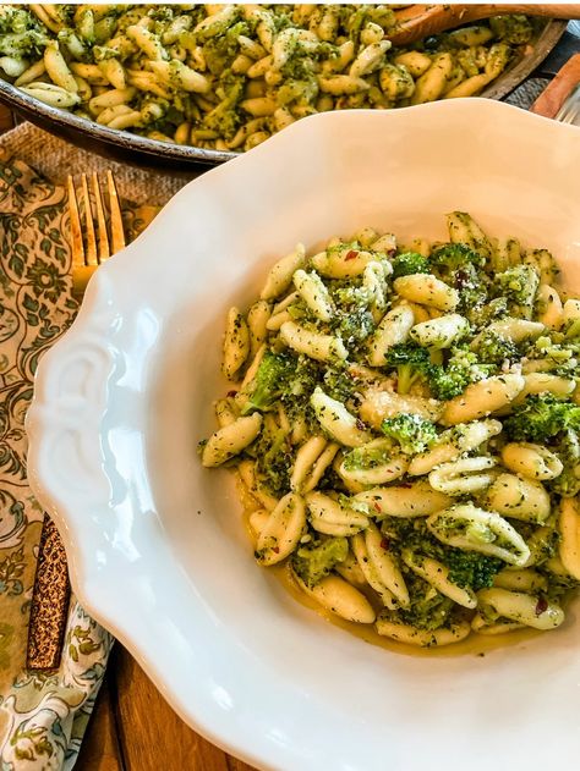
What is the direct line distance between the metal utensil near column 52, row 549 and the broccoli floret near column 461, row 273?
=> 7.7 inches or so.
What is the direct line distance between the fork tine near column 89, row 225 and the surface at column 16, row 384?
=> 3.2 inches or so.
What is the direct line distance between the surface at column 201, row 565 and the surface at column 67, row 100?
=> 9.9 inches or so.
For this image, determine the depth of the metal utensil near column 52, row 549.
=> Looks like 19.2 inches.
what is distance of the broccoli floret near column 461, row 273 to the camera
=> About 18.5 inches.
